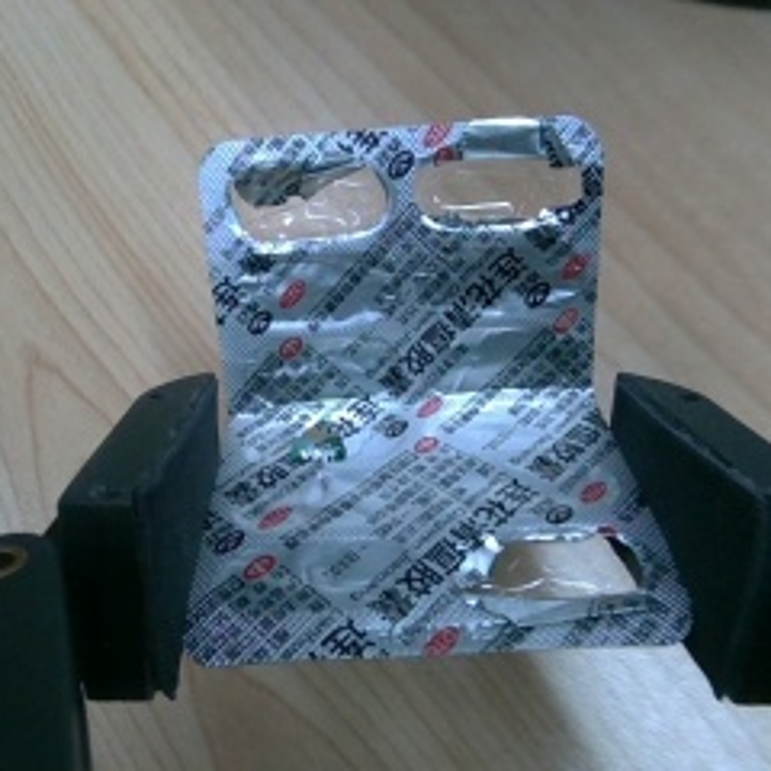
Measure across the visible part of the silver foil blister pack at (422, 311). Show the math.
Physical size ≈ 6.7 cm
Edge pixels: (414, 127), (439, 653)
Size in the image = √((439 − 414)² + (653 − 127)²) = 527 px
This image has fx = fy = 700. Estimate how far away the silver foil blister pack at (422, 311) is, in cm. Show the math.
Distance = focal length × physical size ÷ size in the image = 700 × 6.7 ÷ 527 = 8.9 cm
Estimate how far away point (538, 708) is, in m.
0.123
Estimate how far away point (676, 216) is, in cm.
16.1
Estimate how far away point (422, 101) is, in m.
0.177
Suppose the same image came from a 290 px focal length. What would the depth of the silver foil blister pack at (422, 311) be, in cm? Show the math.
Distance = focal length × physical size ÷ size in the image = 290 × 6.7 ÷ 527 = 3.7 cm
